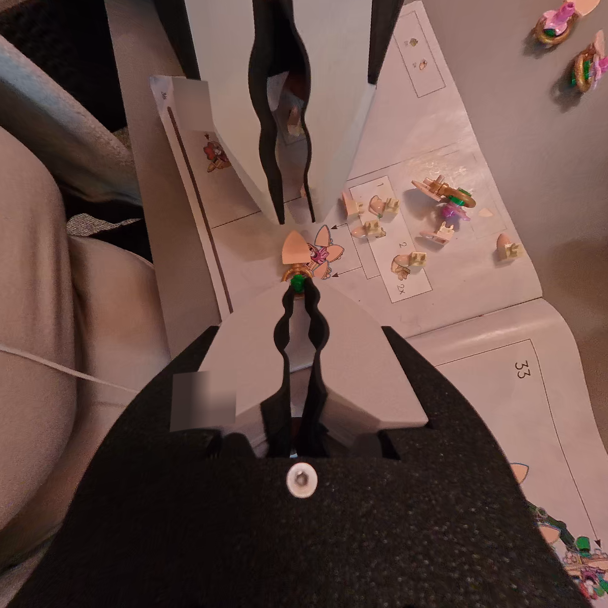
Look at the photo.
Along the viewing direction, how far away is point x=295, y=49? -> 121 millimetres.
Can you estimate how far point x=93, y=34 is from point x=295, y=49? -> 218 millimetres.
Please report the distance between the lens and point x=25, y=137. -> 191 millimetres.
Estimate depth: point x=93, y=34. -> 211 millimetres.
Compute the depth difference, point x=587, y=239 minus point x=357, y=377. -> 68 millimetres.
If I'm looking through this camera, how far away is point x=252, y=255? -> 156 millimetres.
